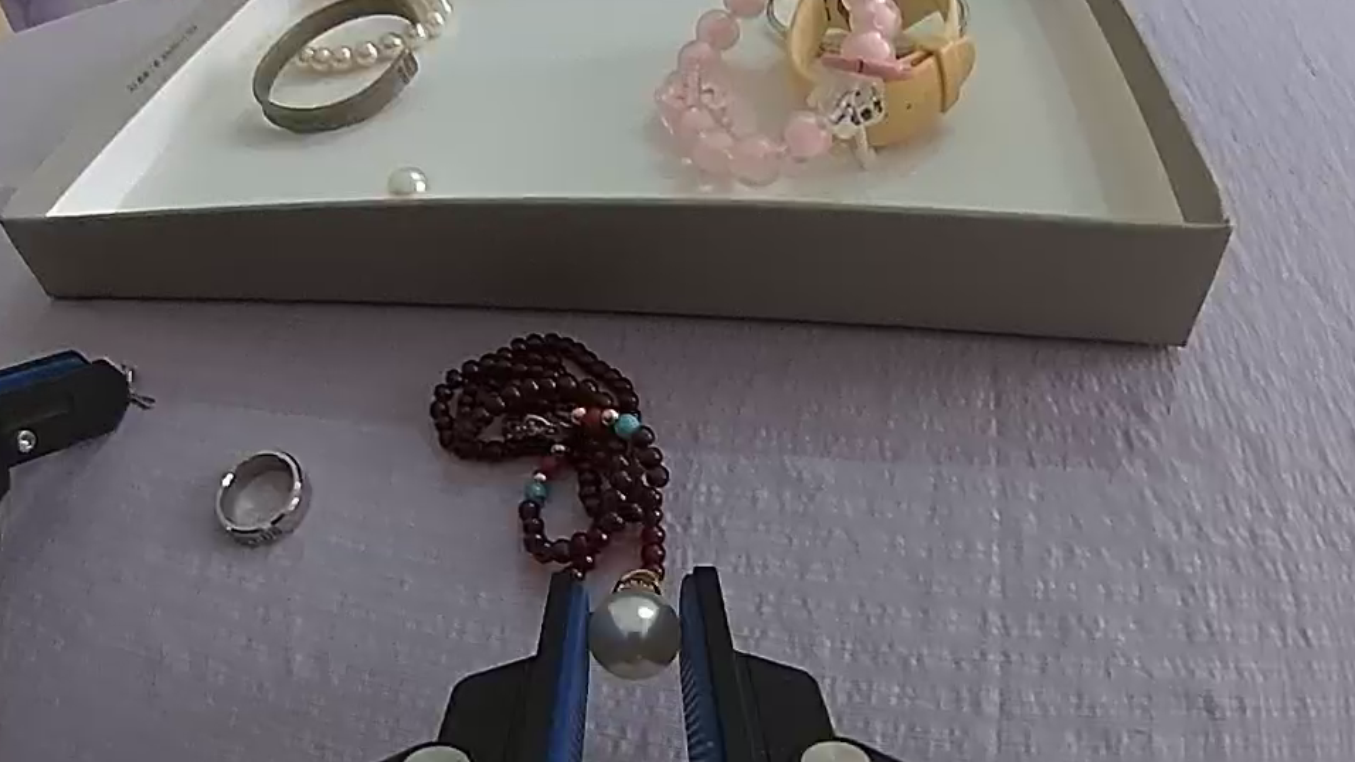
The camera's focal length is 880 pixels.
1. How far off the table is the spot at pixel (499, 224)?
Around 29 millimetres.
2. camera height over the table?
Around 141 millimetres.
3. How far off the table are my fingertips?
Around 19 millimetres.
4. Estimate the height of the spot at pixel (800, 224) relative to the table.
Around 32 millimetres.
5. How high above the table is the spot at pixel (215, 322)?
Around 0 millimetres.
